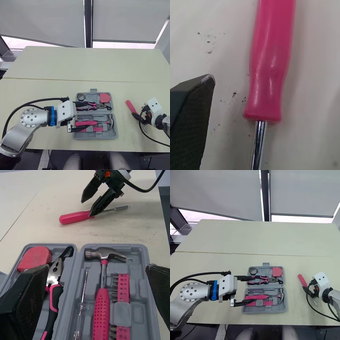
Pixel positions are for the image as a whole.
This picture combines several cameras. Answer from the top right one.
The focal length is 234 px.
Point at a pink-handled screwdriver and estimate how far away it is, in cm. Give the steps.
Pixel: (272, 51)
Edges: (250, 83), (282, 87)
Apparent size = sqrt((282 - 250)**2 + (87 - 83)**2) = 32 px
Real size ~ 1.5 cm
Depth = focal length * real size / apparent size = 234 * 1.5 / 32 = 11.0 cm
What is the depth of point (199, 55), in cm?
13.1
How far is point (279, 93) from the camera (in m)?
0.109
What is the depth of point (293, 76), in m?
0.125
